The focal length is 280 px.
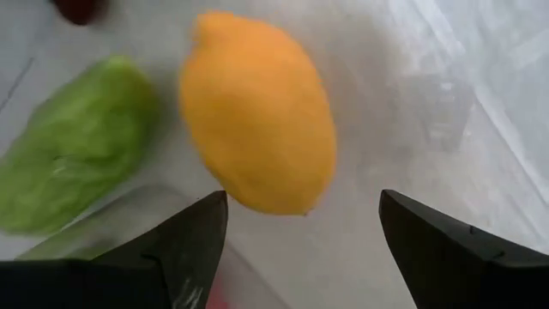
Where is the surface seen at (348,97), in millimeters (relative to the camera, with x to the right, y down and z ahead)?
(33, -28, 131)

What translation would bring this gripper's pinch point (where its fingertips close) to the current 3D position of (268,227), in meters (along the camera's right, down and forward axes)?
(-0.017, 0.025, 0.060)

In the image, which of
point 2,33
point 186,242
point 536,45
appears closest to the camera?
point 186,242

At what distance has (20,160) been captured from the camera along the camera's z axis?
0.118m

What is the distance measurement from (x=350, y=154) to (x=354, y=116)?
19 mm

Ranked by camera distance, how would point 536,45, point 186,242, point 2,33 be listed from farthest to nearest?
point 2,33
point 536,45
point 186,242

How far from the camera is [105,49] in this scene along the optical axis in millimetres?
151

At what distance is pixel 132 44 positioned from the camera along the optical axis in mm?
146

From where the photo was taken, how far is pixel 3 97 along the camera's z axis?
17.9 centimetres

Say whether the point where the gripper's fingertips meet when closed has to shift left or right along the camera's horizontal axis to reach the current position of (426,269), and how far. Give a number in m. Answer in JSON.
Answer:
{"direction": "right", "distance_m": 0.031}

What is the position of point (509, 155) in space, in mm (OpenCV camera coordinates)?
(104, 0, 124)

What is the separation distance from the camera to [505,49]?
0.110 meters

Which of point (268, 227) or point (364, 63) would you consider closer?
point (364, 63)

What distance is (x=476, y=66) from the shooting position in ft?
0.376

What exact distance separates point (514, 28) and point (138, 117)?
0.156 metres

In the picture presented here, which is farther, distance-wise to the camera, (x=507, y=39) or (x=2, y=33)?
(x=2, y=33)

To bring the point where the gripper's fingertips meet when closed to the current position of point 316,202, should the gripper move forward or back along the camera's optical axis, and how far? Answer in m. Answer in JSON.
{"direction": "forward", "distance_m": 0.046}

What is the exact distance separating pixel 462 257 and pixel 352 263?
107 millimetres

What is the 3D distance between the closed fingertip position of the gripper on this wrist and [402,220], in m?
0.035

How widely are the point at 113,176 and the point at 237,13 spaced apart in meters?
0.092

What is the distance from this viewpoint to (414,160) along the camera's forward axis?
135 millimetres

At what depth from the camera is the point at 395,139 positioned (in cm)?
13.3

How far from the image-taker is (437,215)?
0.082m

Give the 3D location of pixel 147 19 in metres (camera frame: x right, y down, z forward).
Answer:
(-0.066, -0.069, 0.139)

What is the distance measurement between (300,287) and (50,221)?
0.142 metres

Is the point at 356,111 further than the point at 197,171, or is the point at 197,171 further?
the point at 197,171
